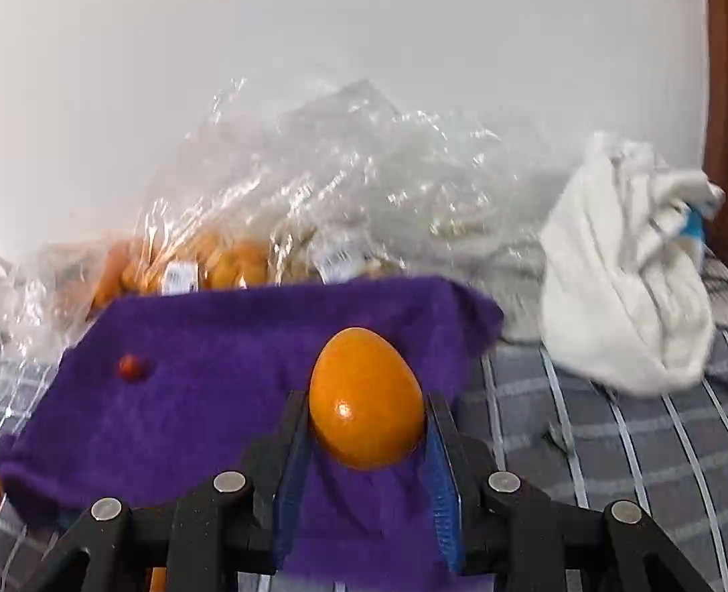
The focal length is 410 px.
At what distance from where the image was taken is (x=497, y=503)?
0.069 metres

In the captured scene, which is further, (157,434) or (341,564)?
(157,434)

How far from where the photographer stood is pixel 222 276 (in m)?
0.396

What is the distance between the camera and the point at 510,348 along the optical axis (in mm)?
284

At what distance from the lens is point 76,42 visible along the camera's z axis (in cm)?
34.5

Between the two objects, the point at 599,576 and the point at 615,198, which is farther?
the point at 615,198

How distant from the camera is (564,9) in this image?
0.312m

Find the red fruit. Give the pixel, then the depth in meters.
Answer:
(132,367), 0.310 meters

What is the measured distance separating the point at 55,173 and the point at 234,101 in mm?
309

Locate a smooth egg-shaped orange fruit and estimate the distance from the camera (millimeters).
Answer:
[366, 399], 106 millimeters

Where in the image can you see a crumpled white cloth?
(627,285)

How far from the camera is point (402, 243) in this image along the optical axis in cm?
36.0

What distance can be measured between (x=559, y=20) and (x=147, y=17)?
0.445 m

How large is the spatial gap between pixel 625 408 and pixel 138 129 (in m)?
0.556

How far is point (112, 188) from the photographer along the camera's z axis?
0.462m

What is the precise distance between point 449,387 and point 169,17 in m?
0.457

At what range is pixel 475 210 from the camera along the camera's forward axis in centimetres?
37.2

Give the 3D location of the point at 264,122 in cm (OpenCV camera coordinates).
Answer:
(-10.4, -18.3, 39.9)

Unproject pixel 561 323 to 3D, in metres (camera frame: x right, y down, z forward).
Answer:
(0.129, 0.018, 0.247)

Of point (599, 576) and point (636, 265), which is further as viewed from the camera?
point (636, 265)
